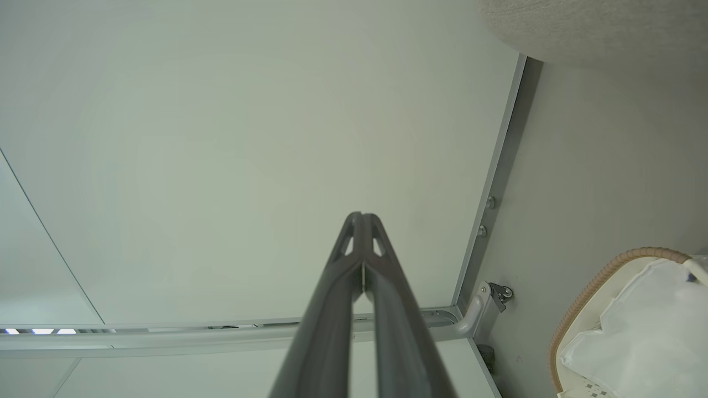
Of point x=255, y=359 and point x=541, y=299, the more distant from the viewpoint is point x=255, y=359.
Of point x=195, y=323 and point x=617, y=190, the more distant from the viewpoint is point x=195, y=323.
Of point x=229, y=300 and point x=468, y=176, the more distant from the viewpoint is point x=229, y=300.
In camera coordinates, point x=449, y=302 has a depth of ninety-three centimetres.
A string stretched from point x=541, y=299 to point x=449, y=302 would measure thirty-four centimetres.
